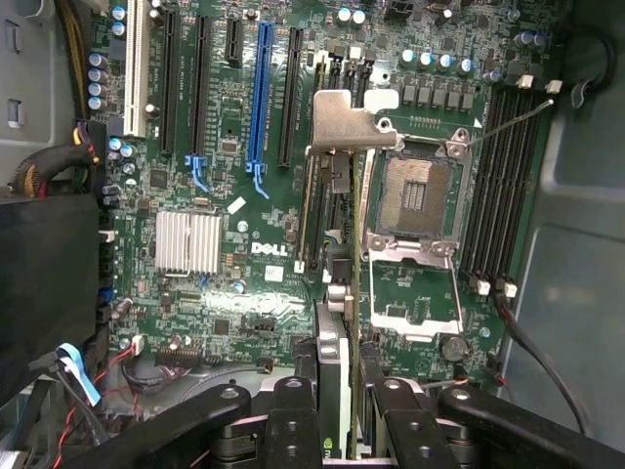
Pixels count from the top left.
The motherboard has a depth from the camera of 27.9 cm.
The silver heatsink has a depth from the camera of 27.3 cm.
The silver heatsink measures 4.5 cm across.
